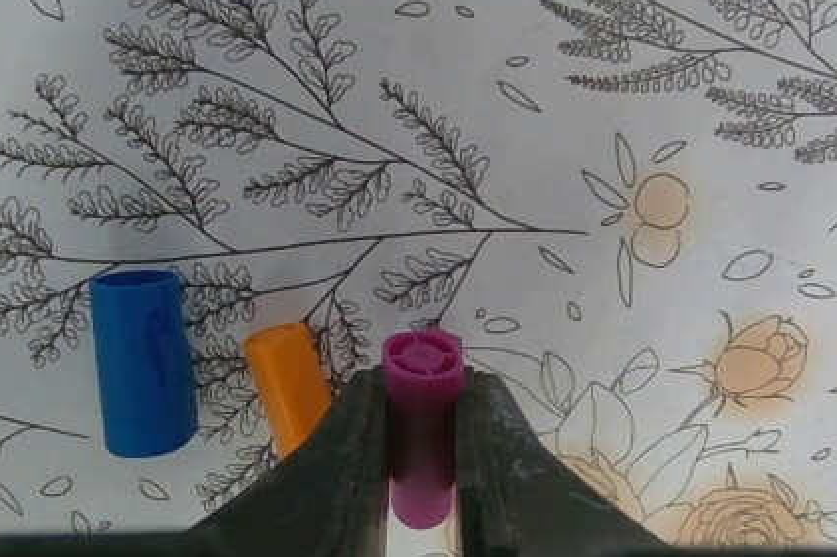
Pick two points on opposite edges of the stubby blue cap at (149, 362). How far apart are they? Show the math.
Physical size ≈ 1.5 cm
Edge pixels: (98, 368), (191, 358)
Size in the image = √((191 − 98)² + (368 − 358)²) = 94 px
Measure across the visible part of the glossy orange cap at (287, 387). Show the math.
Physical size ≈ 1.2 cm
Edge pixels: (260, 397), (324, 376)
Size in the image = √((324 − 260)² + (397 − 376)²) = 67 px
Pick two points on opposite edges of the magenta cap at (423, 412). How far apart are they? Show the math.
Physical size ≈ 3.2 cm
Edge pixels: (423, 332), (423, 528)
Size in the image = 528 − 332 = 196 px
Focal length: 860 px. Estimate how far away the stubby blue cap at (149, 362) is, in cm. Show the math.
Distance = focal length × physical size ÷ size in the image = 860 × 1.5 ÷ 94 = 13.7 cm
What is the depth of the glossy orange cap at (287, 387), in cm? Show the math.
Distance = focal length × physical size ÷ size in the image = 860 × 1.2 ÷ 67 = 15.4 cm
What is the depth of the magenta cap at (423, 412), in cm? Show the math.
Distance = focal length × physical size ÷ size in the image = 860 × 3.2 ÷ 196 = 14.0 cm
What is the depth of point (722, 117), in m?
0.156
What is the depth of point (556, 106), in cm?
15.4
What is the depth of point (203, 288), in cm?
15.7
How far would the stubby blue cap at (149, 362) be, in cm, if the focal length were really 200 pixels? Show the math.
Distance = focal length × physical size ÷ size in the image = 200 × 1.5 ÷ 94 = 3.2 cm
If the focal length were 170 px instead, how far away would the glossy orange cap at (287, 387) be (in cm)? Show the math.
Distance = focal length × physical size ÷ size in the image = 170 × 1.2 ÷ 67 = 3.0 cm
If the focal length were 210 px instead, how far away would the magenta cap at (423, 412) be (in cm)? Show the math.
Distance = focal length × physical size ÷ size in the image = 210 × 3.2 ÷ 196 = 3.4 cm
